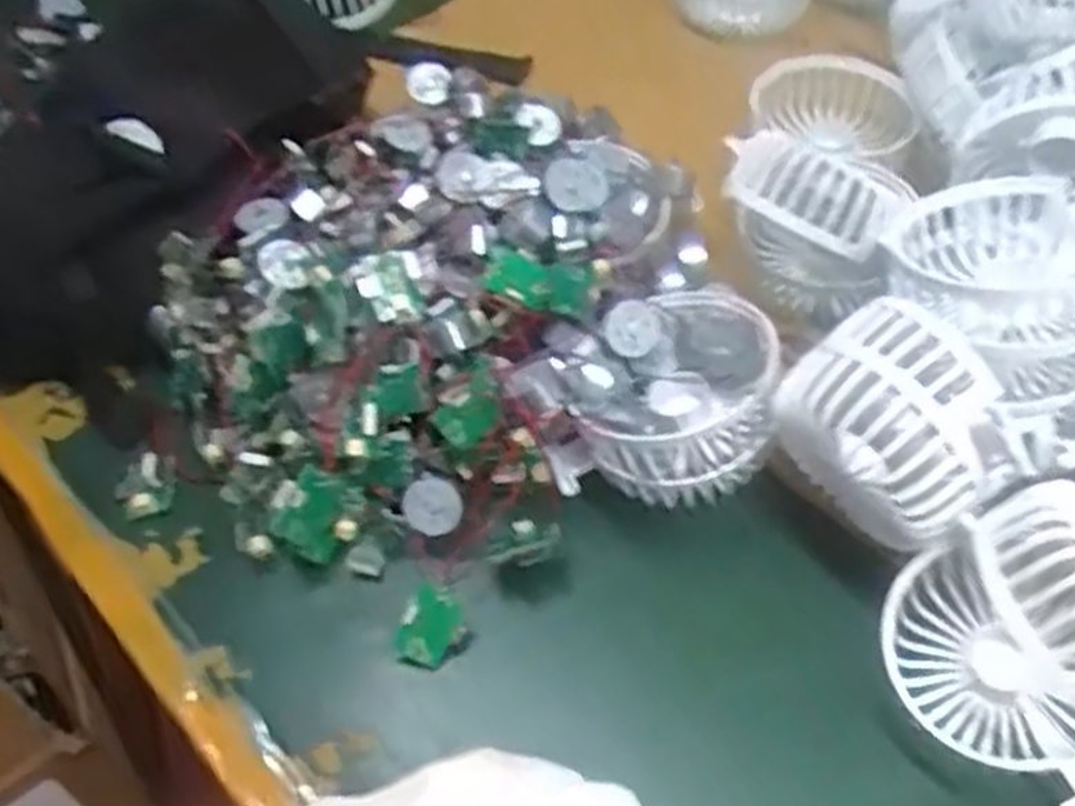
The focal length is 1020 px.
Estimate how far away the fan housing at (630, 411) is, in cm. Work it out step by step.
Opposite edges: (509, 379), (781, 379)
Real size ≈ 11.4 cm
Size in pixels = 781 − 509 = 272 px
Distance = focal length × real size ÷ size in pixels = 1020 × 11.4 ÷ 272 = 42.8 cm
